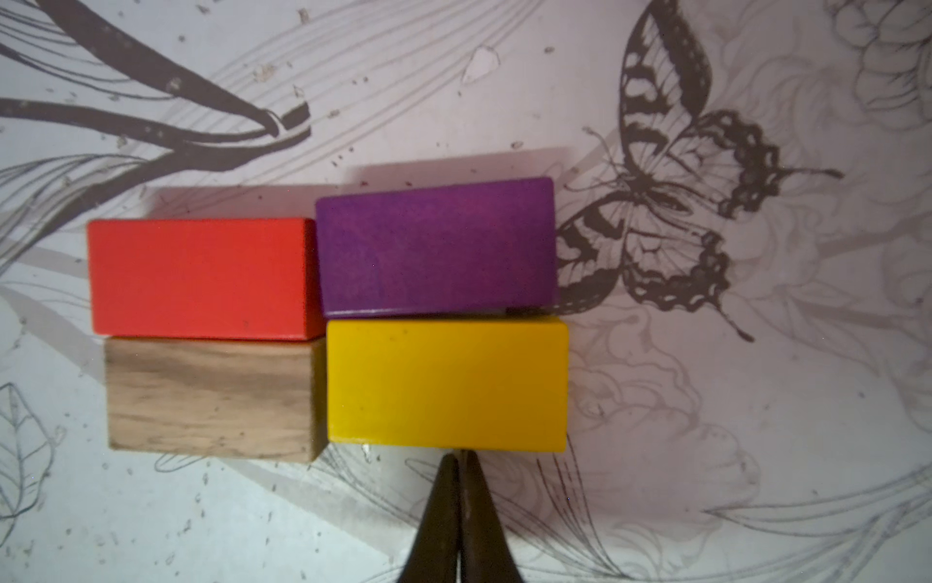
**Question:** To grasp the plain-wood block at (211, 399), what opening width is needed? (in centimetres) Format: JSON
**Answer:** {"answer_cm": 2.9}

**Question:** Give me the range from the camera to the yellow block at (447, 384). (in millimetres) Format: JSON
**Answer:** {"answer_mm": 81}

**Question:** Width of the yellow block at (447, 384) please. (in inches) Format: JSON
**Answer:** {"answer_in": 1.2}

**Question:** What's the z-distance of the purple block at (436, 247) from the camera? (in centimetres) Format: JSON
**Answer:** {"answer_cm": 8.1}

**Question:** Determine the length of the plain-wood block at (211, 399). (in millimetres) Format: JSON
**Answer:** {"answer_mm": 62}

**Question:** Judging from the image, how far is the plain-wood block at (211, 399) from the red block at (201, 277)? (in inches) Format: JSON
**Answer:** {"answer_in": 1.2}

